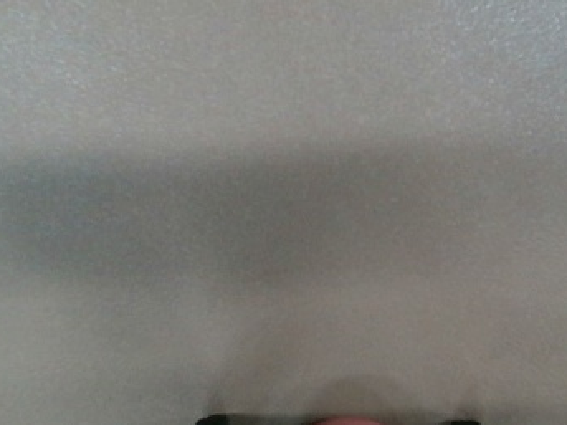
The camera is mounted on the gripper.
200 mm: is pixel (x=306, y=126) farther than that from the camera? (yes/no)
No
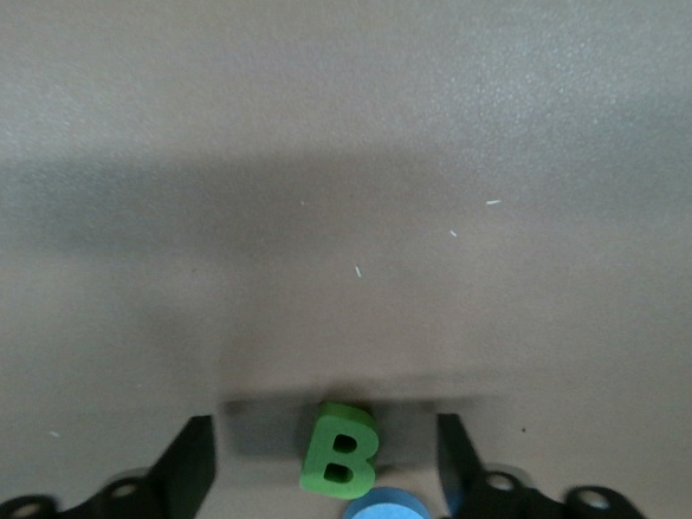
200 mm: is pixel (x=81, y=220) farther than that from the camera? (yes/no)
No
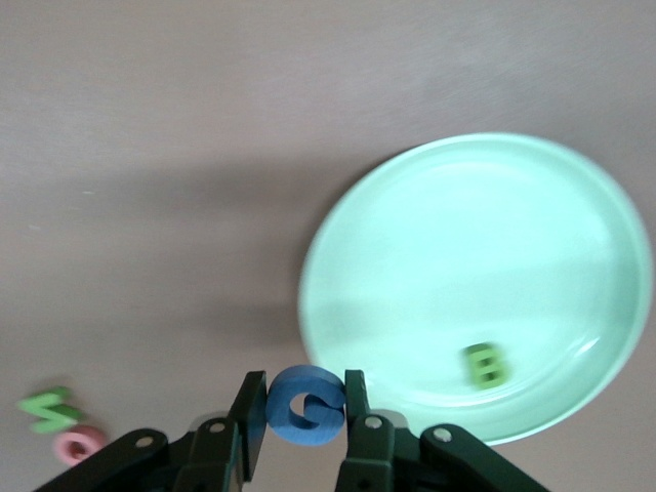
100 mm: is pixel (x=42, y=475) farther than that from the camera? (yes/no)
Yes
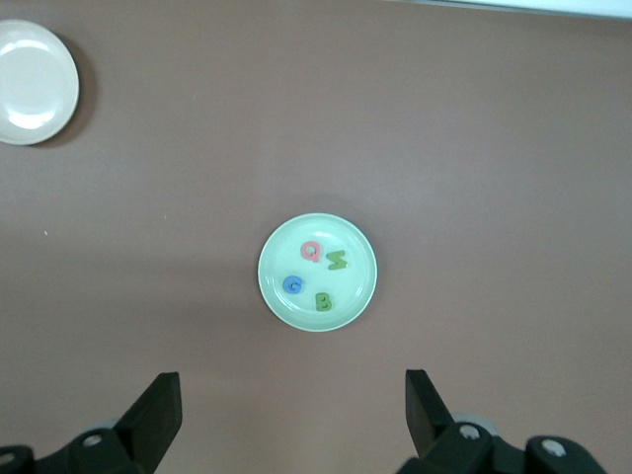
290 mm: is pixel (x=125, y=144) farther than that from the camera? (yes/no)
Yes
